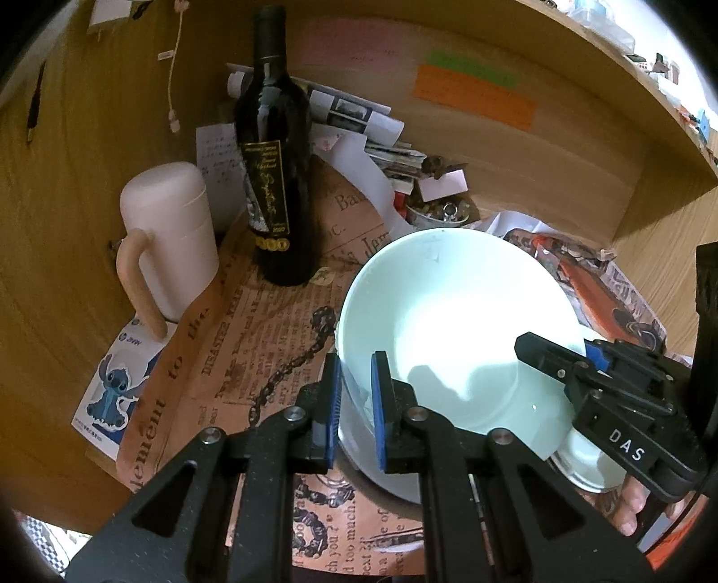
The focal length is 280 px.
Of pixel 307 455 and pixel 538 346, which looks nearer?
pixel 307 455

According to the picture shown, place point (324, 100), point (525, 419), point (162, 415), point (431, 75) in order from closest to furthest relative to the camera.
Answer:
1. point (525, 419)
2. point (162, 415)
3. point (324, 100)
4. point (431, 75)

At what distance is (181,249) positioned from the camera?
192 millimetres

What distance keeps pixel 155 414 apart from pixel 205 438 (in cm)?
15.8

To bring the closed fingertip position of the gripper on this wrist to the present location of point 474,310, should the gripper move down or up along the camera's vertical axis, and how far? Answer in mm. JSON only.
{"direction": "up", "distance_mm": 20}

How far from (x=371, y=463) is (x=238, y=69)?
15.02 inches

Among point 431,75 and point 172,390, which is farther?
point 431,75

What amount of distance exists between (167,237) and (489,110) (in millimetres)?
466

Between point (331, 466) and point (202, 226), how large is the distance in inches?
8.47

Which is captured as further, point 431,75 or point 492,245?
point 431,75

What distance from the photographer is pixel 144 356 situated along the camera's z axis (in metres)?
0.181

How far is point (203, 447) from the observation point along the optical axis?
5.9cm

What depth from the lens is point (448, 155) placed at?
15.87 inches

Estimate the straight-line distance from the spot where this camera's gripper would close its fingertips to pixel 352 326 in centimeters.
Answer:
1.7

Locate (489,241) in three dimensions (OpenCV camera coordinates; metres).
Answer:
(0.085, -0.031, 0.164)

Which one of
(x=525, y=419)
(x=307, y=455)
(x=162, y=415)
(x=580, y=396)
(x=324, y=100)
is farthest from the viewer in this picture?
(x=324, y=100)

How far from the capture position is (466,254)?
0.560 feet

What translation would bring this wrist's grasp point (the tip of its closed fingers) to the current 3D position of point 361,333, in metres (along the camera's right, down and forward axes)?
(0.002, -0.012, 0.009)

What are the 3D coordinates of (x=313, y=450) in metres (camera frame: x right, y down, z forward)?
(-0.012, 0.045, 0.067)

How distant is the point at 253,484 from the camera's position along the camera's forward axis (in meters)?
0.049

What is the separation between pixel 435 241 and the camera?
0.165 meters

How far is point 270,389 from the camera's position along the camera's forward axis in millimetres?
199

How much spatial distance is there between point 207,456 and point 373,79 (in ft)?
1.518

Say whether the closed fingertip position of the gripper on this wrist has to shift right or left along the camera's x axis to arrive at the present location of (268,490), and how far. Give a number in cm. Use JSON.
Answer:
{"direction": "left", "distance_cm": 2.0}

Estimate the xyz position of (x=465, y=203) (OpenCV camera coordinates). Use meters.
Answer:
(0.171, -0.136, 0.403)

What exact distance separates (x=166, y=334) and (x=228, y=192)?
7.23 inches

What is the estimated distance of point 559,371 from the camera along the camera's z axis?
4.42 inches
